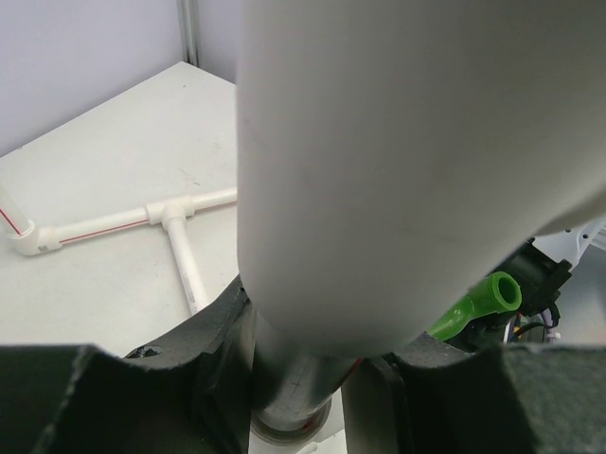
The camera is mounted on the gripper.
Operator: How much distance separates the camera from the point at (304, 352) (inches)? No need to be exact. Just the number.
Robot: 3
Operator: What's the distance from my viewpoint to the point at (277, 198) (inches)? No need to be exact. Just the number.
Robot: 2
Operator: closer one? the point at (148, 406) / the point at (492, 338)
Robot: point at (148, 406)
